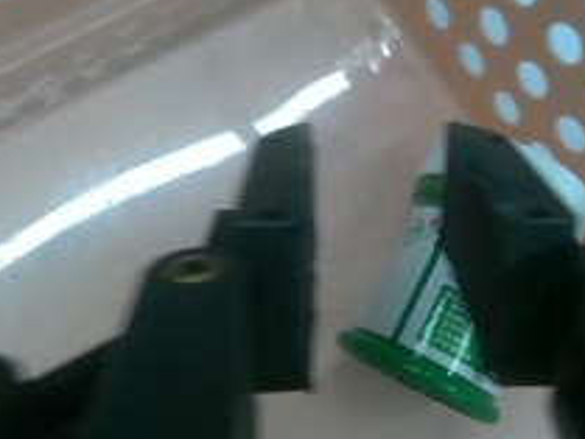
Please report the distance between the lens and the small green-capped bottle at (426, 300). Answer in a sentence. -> I'd say 0.117 meters.
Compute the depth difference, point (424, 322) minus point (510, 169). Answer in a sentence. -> Depth difference is 0.024 meters.
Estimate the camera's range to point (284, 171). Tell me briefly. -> About 0.097 meters.
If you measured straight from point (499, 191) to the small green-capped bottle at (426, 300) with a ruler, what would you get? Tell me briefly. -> Somewhere around 0.035 meters.
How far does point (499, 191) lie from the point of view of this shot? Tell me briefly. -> Roughly 0.088 meters from the viewpoint.
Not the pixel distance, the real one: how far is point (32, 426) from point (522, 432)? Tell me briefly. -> Approximately 0.124 meters.
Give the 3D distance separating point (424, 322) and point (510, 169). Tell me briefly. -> approx 0.038 meters
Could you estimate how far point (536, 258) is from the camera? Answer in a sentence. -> Point (536, 258) sits about 0.081 meters away.
